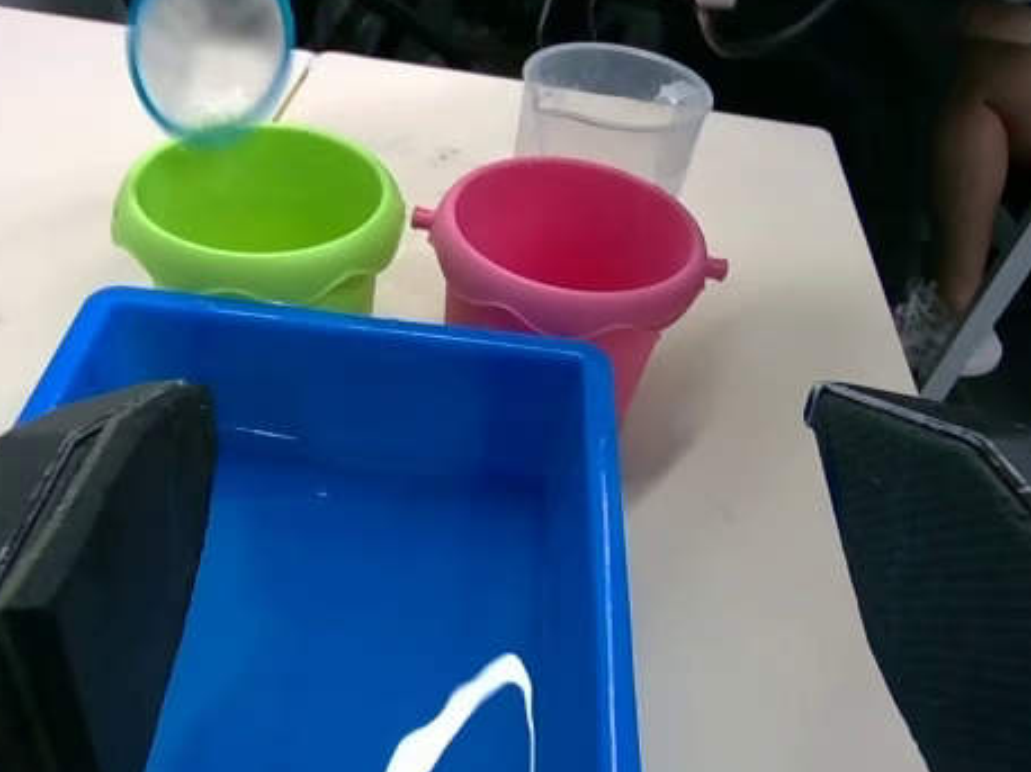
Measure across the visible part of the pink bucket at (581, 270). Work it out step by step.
True size ≈ 10.1 cm
Edge pixels: (446, 196), (672, 321)
Size in pixels = √((672 − 446)² + (321 − 196)²) = 258 px
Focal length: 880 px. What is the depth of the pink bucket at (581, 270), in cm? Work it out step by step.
Distance from the camera = focal length × true size / size in pixels = 880 × 10.1 / 258 = 34.4 cm
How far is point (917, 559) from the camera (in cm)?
7.9
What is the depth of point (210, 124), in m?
0.35
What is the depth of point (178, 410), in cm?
8.5
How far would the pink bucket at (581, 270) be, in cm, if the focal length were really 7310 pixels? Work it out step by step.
Distance from the camera = focal length × true size / size in pixels = 7310 × 10.1 / 258 = 286.2 cm
